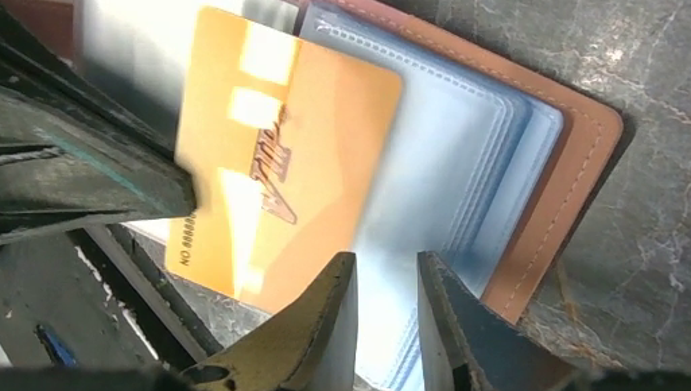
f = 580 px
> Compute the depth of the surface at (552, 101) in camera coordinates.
Close to 5.2 in.
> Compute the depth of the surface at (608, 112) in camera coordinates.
Close to 4.9 in.
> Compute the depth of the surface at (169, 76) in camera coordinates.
Close to 6.8 in.
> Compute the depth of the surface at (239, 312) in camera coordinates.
Close to 8.8 in.
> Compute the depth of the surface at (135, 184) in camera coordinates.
Close to 6.4 in.
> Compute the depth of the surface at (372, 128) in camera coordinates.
Close to 5.8 in.
